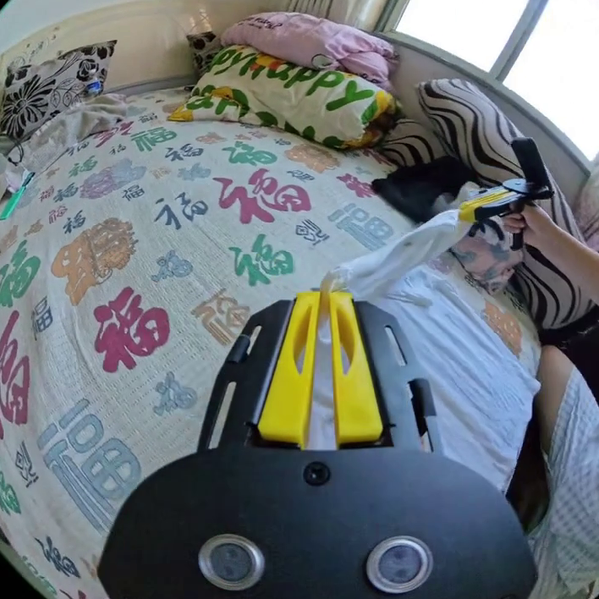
Prompt: Is it more than 0.5 meters from the camera to pixel [140, 344]?
(A) Yes (B) No
Response: B

Prompt: Guess how far pixel [296, 177] is from the lens.
(A) 0.60 meters (B) 0.90 meters (C) 1.35 meters
Response: A

Prompt: What's farther from the viewpoint: pixel [194, 353] or pixel [190, 103]?
(A) pixel [194, 353] (B) pixel [190, 103]
Response: B

Prompt: Guess how far pixel [353, 122] is from the lens.
(A) 0.67 meters (B) 1.40 meters
Response: A

Prompt: Depth to pixel [170, 440], please.
(A) 0.42 meters (B) 0.25 meters (C) 0.72 meters (D) 1.22 meters
Response: B

Prompt: What's the depth to pixel [188, 135]?
(A) 0.63 meters (B) 0.24 meters (C) 0.39 meters (D) 1.01 meters
Response: A

Prompt: What is the distance between pixel [296, 177] and pixel [353, 122], measured point to point?
(A) 0.07 meters (B) 0.75 meters (C) 0.35 meters (D) 0.16 meters
Response: C

